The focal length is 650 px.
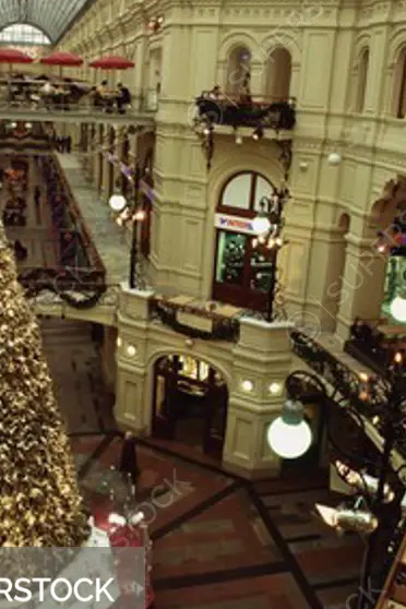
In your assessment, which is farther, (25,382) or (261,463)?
(261,463)

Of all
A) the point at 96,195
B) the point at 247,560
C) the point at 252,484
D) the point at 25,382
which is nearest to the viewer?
the point at 25,382

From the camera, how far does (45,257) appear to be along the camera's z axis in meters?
27.2

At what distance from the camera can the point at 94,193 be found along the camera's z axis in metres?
38.6

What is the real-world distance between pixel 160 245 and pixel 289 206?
4821mm

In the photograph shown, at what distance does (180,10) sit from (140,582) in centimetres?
1606

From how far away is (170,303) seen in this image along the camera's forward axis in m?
18.8

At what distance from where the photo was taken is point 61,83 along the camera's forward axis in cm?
3060

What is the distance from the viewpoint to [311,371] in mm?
16672

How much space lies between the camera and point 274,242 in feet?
50.0

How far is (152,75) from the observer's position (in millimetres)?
25911

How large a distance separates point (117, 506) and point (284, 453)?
40.4ft

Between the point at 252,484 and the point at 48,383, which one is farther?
the point at 252,484

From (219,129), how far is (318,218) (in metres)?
3.90

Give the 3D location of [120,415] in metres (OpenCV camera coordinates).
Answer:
(-2.62, 3.47, 20.98)

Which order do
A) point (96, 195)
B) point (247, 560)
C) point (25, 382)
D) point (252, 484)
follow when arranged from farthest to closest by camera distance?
point (96, 195) > point (252, 484) > point (247, 560) > point (25, 382)

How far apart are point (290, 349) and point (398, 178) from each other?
5.30 m

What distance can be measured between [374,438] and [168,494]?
6329 millimetres

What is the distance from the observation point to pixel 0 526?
10599 millimetres

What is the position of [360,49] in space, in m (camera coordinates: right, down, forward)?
(4.41, -7.13, 17.64)

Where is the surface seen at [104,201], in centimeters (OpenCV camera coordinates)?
(-556, -584, 3615)

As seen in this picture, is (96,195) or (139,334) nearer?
(139,334)

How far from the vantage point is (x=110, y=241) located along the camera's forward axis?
2711cm
